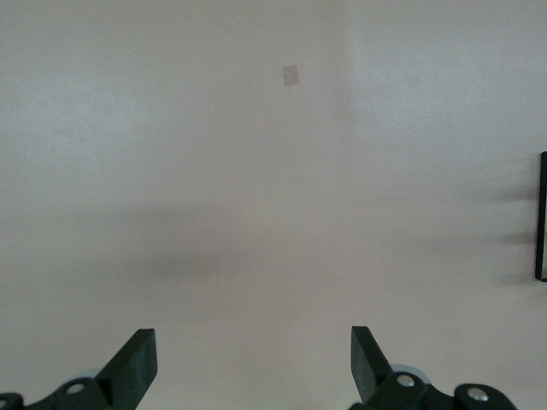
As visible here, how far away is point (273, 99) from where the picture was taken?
53.4cm

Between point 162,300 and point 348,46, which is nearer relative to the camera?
point 348,46

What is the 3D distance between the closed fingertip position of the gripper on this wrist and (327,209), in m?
0.418

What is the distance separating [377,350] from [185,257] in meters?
0.502

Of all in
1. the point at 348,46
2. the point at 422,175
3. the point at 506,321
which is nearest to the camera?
the point at 348,46

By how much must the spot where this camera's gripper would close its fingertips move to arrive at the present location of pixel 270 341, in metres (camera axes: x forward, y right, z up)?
(0.448, 0.000, -0.184)

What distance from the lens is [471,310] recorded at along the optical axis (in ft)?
1.953

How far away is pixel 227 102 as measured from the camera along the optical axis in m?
0.537

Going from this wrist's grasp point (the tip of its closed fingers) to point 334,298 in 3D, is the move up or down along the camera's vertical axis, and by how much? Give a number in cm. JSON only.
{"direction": "down", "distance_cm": 9.9}

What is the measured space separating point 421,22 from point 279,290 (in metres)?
0.495

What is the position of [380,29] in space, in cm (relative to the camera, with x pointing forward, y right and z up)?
(51.2, 16.3, 27.9)

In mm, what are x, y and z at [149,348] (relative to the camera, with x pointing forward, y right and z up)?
(146, -56, -62)

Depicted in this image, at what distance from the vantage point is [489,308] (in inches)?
23.39

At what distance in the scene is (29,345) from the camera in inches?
24.51

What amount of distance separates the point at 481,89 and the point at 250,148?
0.383 metres

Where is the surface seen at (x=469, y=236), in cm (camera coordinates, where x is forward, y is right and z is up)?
(57.0, 33.5, -4.8)

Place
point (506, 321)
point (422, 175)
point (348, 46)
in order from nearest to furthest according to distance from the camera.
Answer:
point (348, 46), point (422, 175), point (506, 321)

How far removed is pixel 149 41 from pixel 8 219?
1.304 feet

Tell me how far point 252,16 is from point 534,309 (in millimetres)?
701

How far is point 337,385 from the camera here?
62.7cm

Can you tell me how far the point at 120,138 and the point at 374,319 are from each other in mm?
545

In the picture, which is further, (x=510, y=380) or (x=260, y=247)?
(x=510, y=380)

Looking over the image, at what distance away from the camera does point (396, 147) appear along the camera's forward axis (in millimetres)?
545

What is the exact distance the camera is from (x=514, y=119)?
53.3 centimetres

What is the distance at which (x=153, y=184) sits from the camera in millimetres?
563

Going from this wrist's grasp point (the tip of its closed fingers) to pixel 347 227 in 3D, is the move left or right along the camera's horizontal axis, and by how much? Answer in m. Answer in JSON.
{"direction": "right", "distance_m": 0.133}

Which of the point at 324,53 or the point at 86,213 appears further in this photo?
the point at 86,213
